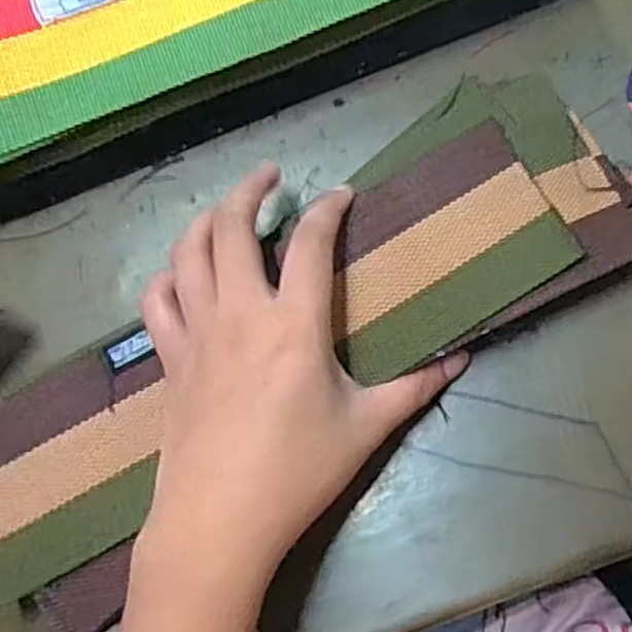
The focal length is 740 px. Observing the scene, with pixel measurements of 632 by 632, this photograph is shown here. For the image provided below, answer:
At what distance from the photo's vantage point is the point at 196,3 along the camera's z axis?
1.120ft

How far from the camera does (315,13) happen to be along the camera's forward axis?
0.340m

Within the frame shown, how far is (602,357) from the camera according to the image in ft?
1.036

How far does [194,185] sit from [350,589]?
20.0 cm

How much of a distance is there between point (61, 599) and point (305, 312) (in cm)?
15.4

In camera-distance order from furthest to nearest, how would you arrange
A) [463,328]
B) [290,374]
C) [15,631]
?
[15,631], [463,328], [290,374]

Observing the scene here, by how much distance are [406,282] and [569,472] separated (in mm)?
110

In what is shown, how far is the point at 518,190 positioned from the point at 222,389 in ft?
0.486

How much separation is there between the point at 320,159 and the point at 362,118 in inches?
1.18

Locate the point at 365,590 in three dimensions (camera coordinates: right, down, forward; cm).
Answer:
(2.2, 11.7, 31.6)

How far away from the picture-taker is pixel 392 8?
1.129ft

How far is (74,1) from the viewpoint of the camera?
1.147 ft

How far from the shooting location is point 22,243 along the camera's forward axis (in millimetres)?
376

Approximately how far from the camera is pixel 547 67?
351 mm

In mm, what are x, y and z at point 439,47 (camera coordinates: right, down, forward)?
(62, -134, 360)

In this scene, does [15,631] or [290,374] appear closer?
[290,374]

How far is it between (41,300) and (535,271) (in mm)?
231

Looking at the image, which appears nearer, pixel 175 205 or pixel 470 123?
pixel 470 123

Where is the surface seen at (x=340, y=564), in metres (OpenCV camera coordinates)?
(0.011, 0.106, 0.319)

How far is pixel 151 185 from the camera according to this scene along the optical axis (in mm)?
371

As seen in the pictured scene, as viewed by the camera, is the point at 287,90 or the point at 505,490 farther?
the point at 287,90

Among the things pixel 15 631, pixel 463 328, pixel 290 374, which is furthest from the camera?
pixel 15 631

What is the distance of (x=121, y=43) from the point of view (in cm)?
34.4
